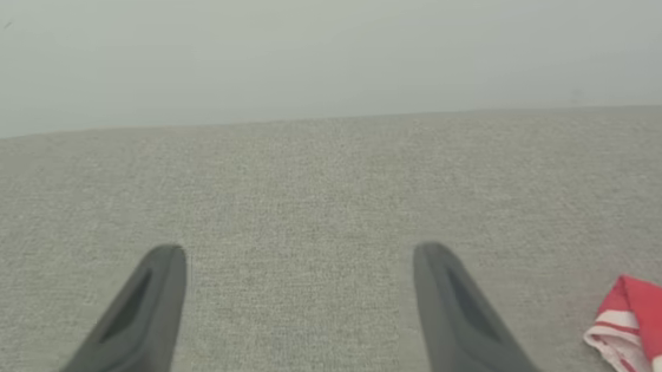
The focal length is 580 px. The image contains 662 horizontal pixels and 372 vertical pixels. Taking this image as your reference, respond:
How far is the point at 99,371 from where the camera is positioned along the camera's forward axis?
76mm

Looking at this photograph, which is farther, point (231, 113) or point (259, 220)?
point (231, 113)

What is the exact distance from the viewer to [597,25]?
1.927 feet

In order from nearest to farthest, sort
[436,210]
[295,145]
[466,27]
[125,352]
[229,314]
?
[125,352], [229,314], [436,210], [295,145], [466,27]

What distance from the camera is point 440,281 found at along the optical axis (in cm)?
9.3

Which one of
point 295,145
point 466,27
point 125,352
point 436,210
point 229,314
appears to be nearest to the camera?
point 125,352

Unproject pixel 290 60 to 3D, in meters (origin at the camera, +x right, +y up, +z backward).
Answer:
(-0.040, 0.129, -0.601)

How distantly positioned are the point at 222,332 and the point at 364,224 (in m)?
0.10

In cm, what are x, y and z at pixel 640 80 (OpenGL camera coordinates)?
(32.7, 11.1, -61.7)

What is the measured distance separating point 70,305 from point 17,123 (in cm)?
45.3

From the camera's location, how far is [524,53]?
1.972ft

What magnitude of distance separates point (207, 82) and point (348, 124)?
0.749 feet

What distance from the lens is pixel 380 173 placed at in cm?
36.1

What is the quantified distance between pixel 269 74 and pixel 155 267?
529 millimetres

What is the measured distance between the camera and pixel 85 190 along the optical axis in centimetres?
36.2

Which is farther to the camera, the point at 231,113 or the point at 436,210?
the point at 231,113

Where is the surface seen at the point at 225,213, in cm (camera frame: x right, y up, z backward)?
(-5.9, -1.5, -32.5)

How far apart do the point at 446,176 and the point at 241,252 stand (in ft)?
0.44

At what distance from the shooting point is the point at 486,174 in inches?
13.82

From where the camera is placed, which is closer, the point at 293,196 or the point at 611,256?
the point at 611,256

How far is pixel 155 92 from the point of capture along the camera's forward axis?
61.9 centimetres

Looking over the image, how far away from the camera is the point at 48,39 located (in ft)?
1.94

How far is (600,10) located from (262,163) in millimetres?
400
